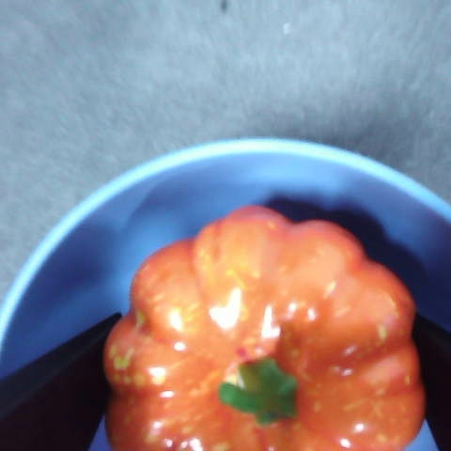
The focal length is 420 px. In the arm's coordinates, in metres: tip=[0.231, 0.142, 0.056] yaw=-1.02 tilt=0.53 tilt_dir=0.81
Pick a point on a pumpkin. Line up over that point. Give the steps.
Pumpkin: at (264, 329)
Going straight down, the gripper lands at: (266, 325)
Error right in the picture ≈ 0.005 m
Error up in the picture ≈ 0.002 m
Picture right, in the arm's axes = (cos(yaw), sin(yaw)) = (cos(-1.02), sin(-1.02)) = (0.523, -0.852)
Picture up, in the arm's axes = (-sin(yaw), cos(yaw)) = (0.852, 0.523)
Move = error right * picture right + error up * picture up = 0.005 * (0.523, -0.852) + 0.002 * (0.852, 0.523) = (0.004, -0.003) m
Goal = tip + move = (0.231, 0.142) + (0.004, -0.003) = (0.235, 0.139) m
Distance to move = sqrt(0.004^2 + (-0.003)^2) = 0.005 m
Lined up before moving (within 0.02 m)? 0.005 < 0.02, so yes
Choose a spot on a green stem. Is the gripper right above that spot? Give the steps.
Green stem: at (260, 389)
Going straight down, the gripper lands at: (266, 325)
Error right in the picture ≈ 0.003 m
Error up in the picture ≈ -0.010 m
Picture right, in the arm's axes = (cos(yaw), sin(yaw)) = (cos(-1.02), sin(-1.02)) = (0.523, -0.852)
Picture up, in the arm's axes = (-sin(yaw), cos(yaw)) = (0.852, 0.523)
Move = error right * picture right + error up * picture up = 0.003 * (0.523, -0.852) + (-0.010) * (0.852, 0.523) = (-0.007, -0.008) m
Goal = tip + move = (0.231, 0.142) + (-0.007, -0.008) = (0.224, 0.134) m
Distance to move = sqrt((-0.007)^2 + (-0.008)^2) = 0.011 m
Lined up (within 0.02 m)? 0.011 < 0.02, so yes
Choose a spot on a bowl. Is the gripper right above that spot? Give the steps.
Bowl: at (68, 273)
Going straight down, the gripper lands at: (266, 325)
Error right in the picture ≈ -0.051 m
Error up in the picture ≈ 0.014 m
Picture right, in the arm's axes = (cos(yaw), sin(yaw)) = (cos(-1.02), sin(-1.02)) = (0.523, -0.852)
Picture up, in the arm's axes = (-sin(yaw), cos(yaw)) = (0.852, 0.523)
Move = error right * picture right + error up * picture up = -0.051 * (0.523, -0.852) + 0.014 * (0.852, 0.523) = (-0.015, 0.051) m
Goal = tip + move = (0.231, 0.142) + (-0.015, 0.051) = (0.216, 0.193) m
Distance to move = sqrt((-0.015)^2 + 0.051^2) = 0.053 m
Lined up (within 0.02 m)? 0.053 >= 0.02, so no
